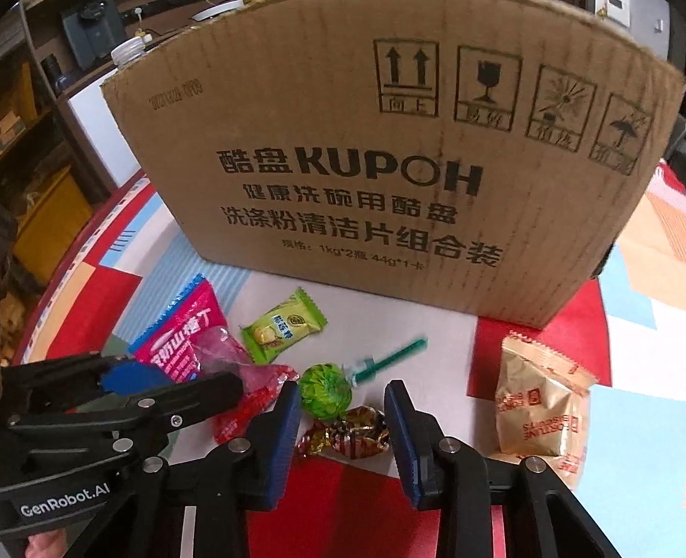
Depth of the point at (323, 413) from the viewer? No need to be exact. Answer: 12 centimetres
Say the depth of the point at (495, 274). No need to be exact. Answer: 12 centimetres
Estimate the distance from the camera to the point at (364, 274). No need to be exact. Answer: 15 centimetres
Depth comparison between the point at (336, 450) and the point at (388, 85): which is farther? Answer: The point at (336, 450)
